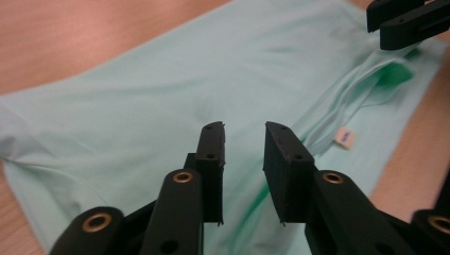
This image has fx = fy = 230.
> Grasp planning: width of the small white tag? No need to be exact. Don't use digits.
thirteen millimetres
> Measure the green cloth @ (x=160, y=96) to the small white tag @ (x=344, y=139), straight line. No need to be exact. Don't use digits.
one hundred thirty-seven millimetres
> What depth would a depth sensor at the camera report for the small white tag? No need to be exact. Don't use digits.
one hundred sixty-four millimetres
